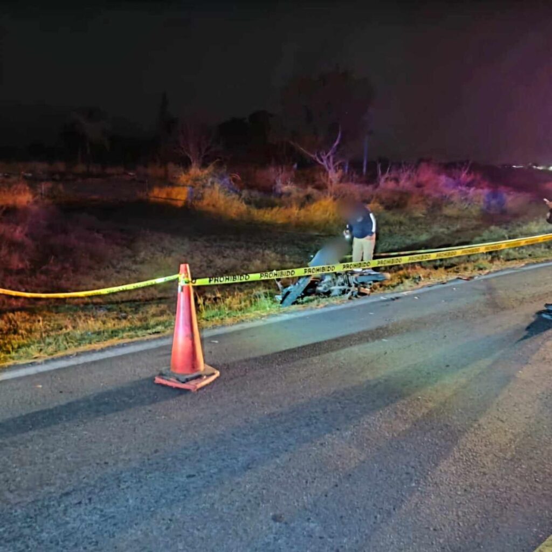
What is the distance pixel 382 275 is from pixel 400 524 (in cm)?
607

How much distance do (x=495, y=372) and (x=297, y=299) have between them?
11.0 feet

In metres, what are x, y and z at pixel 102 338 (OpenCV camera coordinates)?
(-1.96, 0.70, 6.07)

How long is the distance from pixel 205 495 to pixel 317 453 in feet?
2.69

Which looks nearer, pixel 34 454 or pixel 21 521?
pixel 21 521

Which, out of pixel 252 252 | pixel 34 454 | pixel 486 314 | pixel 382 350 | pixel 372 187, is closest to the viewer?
pixel 34 454

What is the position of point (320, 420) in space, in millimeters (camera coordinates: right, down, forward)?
(326, 1062, 3939)

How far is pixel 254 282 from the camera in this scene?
11016 mm

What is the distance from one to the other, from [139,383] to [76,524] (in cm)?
180

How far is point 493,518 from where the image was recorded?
2.88 metres

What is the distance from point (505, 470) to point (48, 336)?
5211 mm

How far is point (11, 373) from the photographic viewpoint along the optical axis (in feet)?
15.4

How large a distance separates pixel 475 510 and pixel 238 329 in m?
3.63

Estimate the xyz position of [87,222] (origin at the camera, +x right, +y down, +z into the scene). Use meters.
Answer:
(-6.03, -1.72, 17.17)

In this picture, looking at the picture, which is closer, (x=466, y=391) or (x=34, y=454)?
(x=34, y=454)

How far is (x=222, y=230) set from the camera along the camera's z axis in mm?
18750

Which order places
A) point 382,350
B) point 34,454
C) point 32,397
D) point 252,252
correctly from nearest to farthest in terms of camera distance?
point 34,454 → point 32,397 → point 382,350 → point 252,252

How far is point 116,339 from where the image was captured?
19.1 ft

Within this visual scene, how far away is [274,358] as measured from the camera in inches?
204

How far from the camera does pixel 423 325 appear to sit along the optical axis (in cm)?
643

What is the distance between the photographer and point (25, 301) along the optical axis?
9.48 meters

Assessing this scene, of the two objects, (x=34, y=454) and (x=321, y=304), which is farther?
(x=321, y=304)

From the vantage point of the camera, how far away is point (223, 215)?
2172 centimetres
